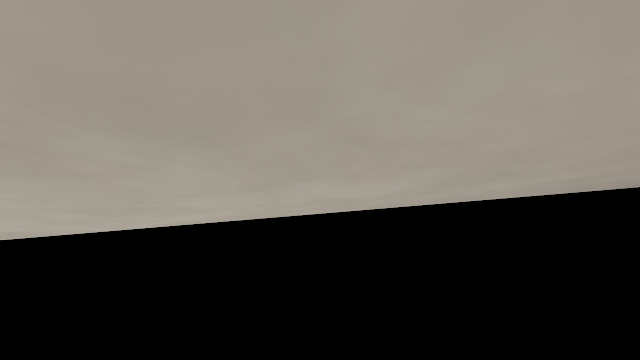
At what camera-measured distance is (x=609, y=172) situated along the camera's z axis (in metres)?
1.156

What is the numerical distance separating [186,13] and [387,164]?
0.624 meters

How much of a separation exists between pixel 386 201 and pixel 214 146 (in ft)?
3.423

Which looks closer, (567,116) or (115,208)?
(567,116)

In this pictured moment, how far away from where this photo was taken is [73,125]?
436mm

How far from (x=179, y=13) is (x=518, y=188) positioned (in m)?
1.586

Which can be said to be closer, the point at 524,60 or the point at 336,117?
the point at 524,60

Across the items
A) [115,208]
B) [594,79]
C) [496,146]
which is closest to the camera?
[594,79]

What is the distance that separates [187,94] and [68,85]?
0.446ft

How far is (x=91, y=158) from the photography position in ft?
1.867

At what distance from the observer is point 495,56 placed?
355 millimetres

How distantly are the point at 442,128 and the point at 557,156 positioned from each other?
1.831 feet

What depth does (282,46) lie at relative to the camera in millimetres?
307

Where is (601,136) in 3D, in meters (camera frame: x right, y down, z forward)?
(0.717, -0.111, 0.696)

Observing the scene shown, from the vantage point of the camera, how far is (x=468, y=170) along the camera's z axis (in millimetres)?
926

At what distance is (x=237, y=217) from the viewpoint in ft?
5.060

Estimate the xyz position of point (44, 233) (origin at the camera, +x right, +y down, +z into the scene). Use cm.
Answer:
(-155.0, 30.1, 153.8)

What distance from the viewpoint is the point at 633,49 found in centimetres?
36.4

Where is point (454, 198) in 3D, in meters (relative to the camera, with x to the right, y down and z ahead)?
(0.743, 0.102, 1.511)

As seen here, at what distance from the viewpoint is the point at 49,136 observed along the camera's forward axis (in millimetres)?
464

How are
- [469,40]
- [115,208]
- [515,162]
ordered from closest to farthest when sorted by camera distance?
[469,40]
[515,162]
[115,208]

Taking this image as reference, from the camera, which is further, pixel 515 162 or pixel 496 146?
pixel 515 162

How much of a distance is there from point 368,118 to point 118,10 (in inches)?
14.52
